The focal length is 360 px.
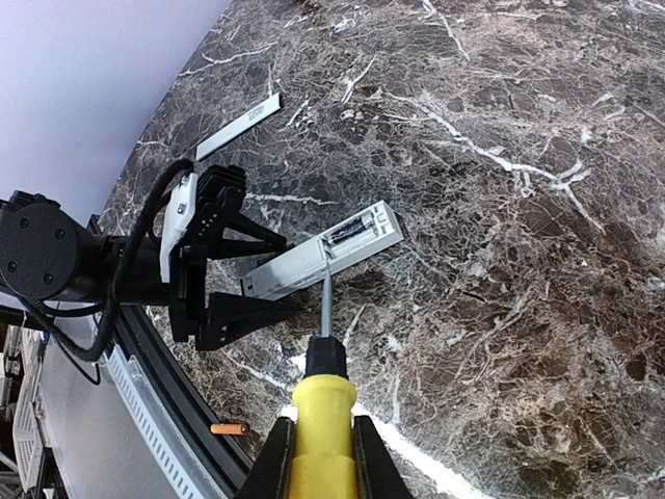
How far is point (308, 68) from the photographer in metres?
0.399

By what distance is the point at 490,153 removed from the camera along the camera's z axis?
9.84 inches

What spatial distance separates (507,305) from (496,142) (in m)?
0.126

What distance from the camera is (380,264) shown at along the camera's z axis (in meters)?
0.277

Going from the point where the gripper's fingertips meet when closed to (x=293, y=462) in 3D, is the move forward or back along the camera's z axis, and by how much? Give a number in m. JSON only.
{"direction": "back", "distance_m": 0.023}

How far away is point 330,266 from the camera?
0.931 ft

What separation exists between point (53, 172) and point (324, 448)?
0.774 meters

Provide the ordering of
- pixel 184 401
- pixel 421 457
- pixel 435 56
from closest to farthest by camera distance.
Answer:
pixel 421 457 < pixel 435 56 < pixel 184 401

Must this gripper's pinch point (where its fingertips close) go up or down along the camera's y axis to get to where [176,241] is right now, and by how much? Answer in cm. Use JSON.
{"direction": "up", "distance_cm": 5.8}

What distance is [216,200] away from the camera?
0.674 ft

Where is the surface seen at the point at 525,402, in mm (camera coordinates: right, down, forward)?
(131, 98, 190)

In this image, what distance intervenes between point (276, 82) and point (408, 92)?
0.195 m

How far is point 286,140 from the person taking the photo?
14.89 inches

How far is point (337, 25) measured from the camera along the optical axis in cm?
39.8

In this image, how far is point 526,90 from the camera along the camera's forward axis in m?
0.244

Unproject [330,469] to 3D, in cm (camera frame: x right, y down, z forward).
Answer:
(0.2, 4.7, 6.6)

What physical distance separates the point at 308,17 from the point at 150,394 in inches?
21.88

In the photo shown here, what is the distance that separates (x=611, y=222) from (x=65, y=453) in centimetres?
88.9

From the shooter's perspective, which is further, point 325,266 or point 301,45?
point 301,45

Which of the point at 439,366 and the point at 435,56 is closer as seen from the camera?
the point at 439,366

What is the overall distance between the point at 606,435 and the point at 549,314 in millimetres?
92

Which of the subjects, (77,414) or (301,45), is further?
(77,414)

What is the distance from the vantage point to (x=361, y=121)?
12.97 inches

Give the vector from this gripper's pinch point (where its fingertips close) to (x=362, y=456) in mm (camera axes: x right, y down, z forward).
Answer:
(8, -6, -24)

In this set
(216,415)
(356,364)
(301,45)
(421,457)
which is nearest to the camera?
(421,457)

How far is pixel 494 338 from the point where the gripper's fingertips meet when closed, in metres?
0.167

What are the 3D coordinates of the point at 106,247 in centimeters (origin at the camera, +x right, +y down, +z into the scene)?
(-16.6, -0.2, 24.0)
